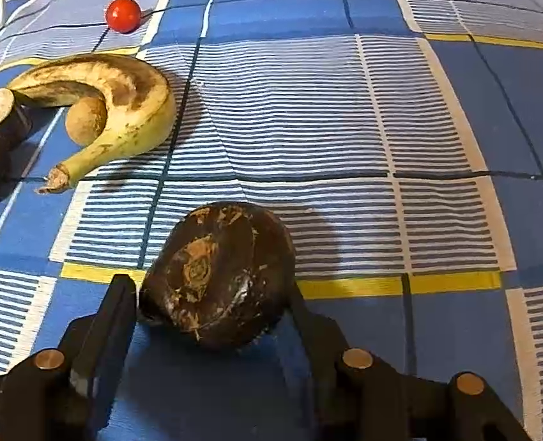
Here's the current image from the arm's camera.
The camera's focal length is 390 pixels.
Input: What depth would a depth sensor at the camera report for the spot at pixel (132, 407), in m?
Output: 0.106
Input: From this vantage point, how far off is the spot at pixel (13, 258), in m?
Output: 0.139
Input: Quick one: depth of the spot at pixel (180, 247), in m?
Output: 0.110
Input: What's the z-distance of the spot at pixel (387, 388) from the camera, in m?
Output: 0.074
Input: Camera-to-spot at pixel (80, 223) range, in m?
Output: 0.149
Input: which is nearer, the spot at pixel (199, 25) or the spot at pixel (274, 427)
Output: spot at pixel (274, 427)
